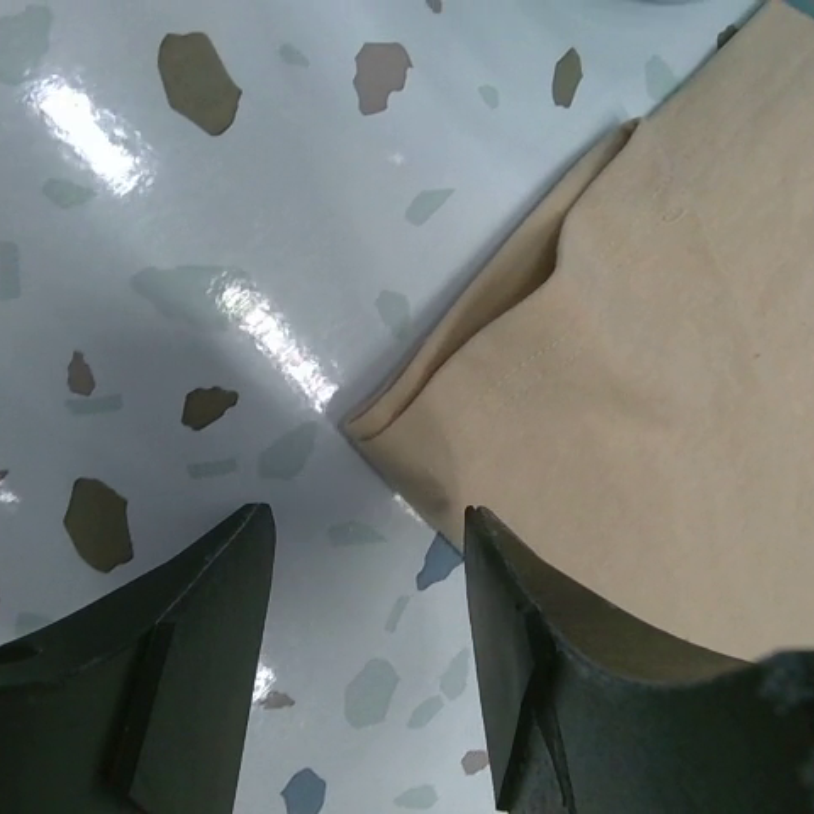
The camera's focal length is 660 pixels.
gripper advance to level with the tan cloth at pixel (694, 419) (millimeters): 53
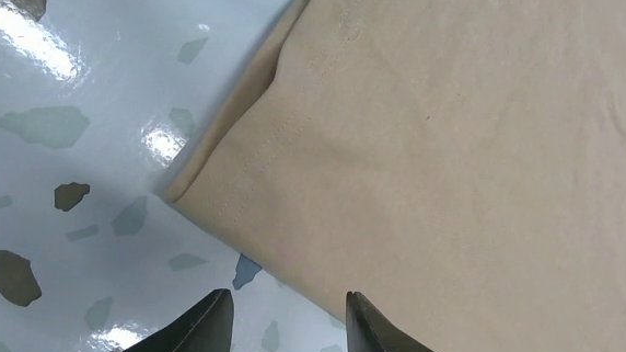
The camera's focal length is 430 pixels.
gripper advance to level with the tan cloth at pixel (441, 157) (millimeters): 102
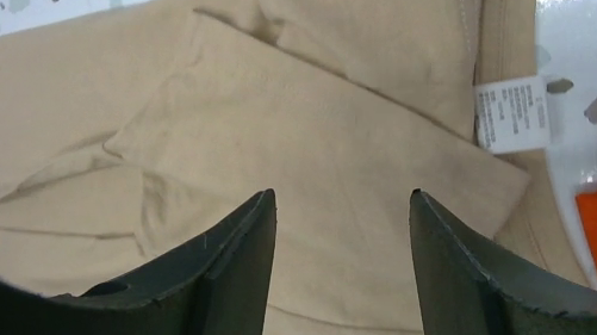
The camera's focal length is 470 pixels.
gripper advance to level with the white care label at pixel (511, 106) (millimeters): 63
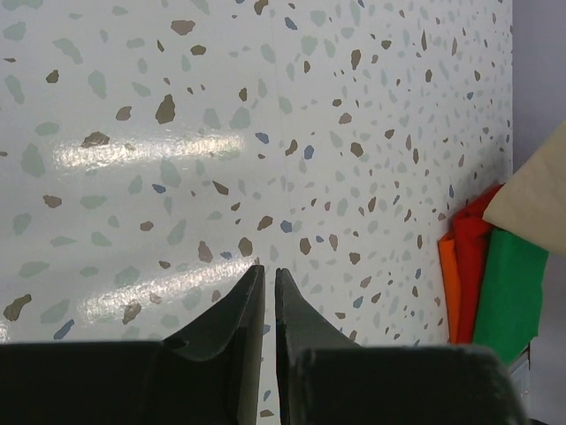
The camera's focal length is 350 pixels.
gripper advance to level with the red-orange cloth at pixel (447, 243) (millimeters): 221
